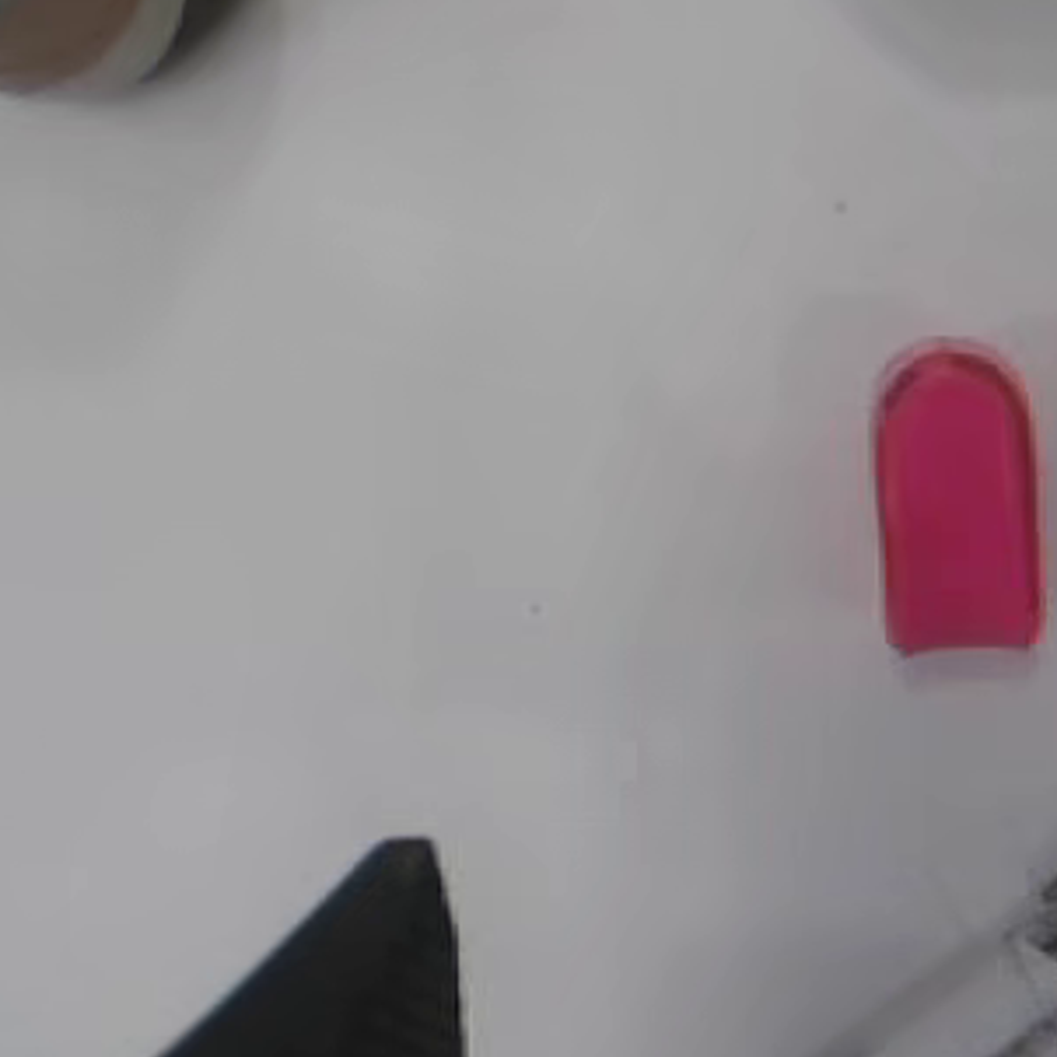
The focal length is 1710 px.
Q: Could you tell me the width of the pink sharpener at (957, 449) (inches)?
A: In reality, the pink sharpener at (957, 449) is 0.7 inches wide.
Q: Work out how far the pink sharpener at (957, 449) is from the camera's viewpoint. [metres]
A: In this image, the depth of the pink sharpener at (957, 449) is roughly 0.201 metres.
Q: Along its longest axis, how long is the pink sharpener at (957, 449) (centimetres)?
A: The physical length of the pink sharpener at (957, 449) comes to roughly 3.7 centimetres.
